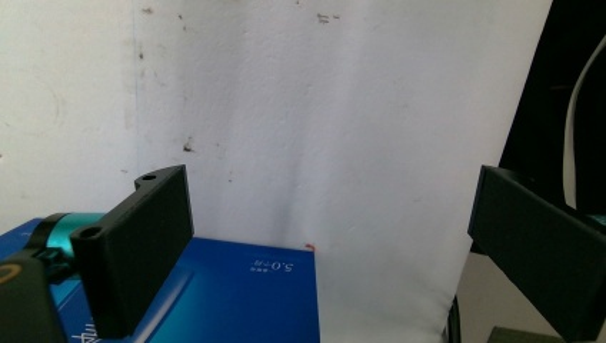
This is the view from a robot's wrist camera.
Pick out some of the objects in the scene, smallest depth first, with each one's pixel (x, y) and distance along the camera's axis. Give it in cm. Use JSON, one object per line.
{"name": "blue box", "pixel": [220, 292], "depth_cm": 21.3}
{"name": "white cable", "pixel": [569, 170], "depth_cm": 34.7}

